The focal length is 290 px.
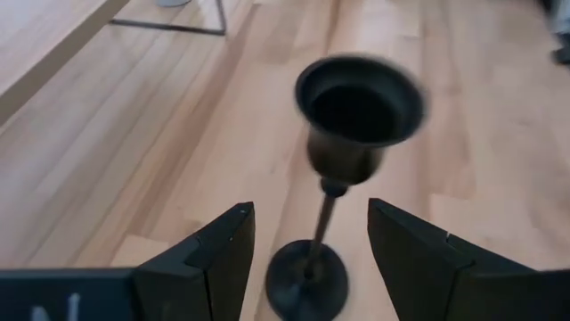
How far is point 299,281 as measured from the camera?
225mm

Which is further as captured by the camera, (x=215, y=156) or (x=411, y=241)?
(x=215, y=156)

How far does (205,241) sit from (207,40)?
0.429 metres

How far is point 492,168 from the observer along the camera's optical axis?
30.5cm

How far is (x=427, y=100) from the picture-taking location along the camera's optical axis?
1.186 ft

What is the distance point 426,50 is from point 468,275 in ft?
1.458

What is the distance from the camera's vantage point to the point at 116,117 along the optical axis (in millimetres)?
345

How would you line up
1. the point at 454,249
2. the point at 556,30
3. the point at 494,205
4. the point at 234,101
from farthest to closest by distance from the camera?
the point at 556,30, the point at 234,101, the point at 494,205, the point at 454,249

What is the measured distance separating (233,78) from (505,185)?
0.338m

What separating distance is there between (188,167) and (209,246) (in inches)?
9.94

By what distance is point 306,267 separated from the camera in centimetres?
21.3

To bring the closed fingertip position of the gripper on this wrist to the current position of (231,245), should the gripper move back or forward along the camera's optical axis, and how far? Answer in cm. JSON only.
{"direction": "back", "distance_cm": 3.6}

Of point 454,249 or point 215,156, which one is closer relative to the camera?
point 454,249

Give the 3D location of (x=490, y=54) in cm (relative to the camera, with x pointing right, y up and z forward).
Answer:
(29.5, 15.7, 41.5)

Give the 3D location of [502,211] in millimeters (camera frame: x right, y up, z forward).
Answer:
(208, -47, 276)

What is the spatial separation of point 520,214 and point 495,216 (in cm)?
2.5

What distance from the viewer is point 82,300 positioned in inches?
1.37

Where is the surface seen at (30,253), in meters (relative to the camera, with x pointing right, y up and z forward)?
(-0.227, -0.080, 0.253)

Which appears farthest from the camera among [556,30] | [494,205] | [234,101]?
[556,30]

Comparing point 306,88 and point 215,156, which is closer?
point 306,88

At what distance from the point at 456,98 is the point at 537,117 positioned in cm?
9.4

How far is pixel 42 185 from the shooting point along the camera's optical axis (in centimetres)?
29.2

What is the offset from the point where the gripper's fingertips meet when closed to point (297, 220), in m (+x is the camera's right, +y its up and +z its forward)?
(0.000, -0.035, 0.161)

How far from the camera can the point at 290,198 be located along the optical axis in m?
0.285

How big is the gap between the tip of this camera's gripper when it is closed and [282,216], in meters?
0.167

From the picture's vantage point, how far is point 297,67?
15.70 inches

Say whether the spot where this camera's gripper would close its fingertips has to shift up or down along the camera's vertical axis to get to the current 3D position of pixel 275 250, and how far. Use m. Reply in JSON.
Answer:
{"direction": "down", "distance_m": 0.058}
